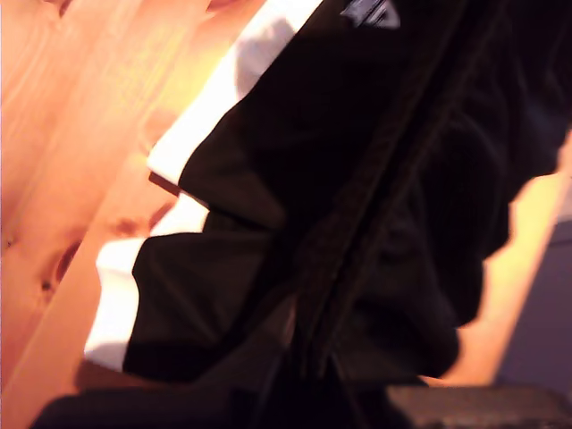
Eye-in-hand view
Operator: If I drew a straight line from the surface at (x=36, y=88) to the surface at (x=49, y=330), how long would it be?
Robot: 7.3 inches
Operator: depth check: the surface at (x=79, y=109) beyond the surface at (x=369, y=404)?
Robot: yes
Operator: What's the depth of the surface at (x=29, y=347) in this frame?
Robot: 12.0 inches
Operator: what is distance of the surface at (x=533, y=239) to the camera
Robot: 12.8 inches
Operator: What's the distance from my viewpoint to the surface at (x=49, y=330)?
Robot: 12.0 inches
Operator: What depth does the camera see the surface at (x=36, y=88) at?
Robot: 12.3 inches
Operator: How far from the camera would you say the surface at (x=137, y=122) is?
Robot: 12.4 inches
